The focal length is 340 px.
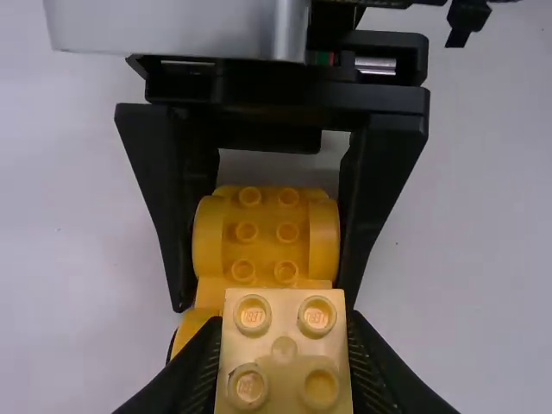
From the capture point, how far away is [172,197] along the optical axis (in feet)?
0.387

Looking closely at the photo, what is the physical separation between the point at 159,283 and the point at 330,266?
0.078 meters

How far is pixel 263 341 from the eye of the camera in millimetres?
84

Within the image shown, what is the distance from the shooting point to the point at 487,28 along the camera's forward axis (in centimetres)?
25.1

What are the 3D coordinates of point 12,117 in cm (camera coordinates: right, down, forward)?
(-16.3, -5.6, 20.1)

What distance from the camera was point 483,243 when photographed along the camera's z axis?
6.32 inches

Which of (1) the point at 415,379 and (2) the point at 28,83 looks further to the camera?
(2) the point at 28,83

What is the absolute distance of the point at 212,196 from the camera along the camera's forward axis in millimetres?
137

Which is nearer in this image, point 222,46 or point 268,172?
point 222,46

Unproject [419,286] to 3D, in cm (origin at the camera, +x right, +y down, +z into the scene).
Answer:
(6.1, 3.4, 14.9)

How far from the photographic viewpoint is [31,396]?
0.127m

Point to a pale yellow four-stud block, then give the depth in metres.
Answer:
(283, 349), 0.083 metres

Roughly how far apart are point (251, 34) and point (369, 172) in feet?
0.200

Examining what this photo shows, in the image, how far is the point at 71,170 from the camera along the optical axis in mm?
181

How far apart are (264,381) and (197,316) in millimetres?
48

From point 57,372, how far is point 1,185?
107mm

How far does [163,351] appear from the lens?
0.135m

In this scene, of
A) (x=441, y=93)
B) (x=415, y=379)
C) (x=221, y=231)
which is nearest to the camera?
(x=415, y=379)
